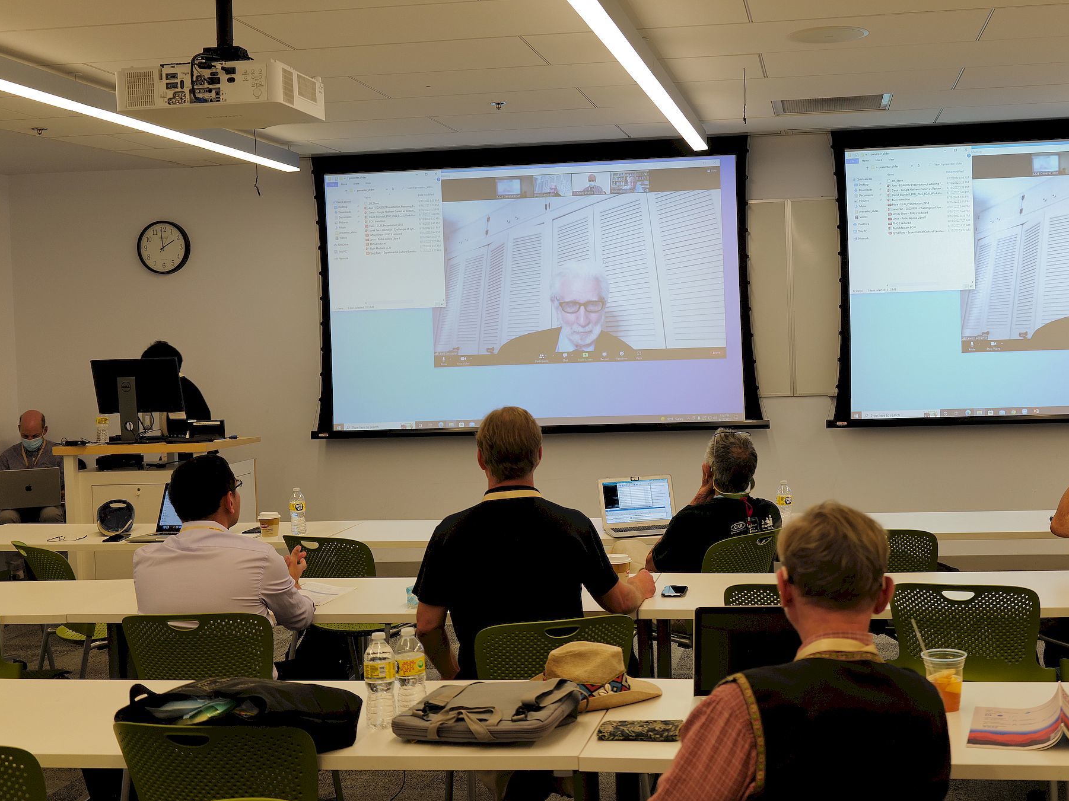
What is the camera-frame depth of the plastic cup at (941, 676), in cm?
310.8
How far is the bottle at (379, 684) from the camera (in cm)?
312.0
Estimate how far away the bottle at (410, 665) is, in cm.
319.1
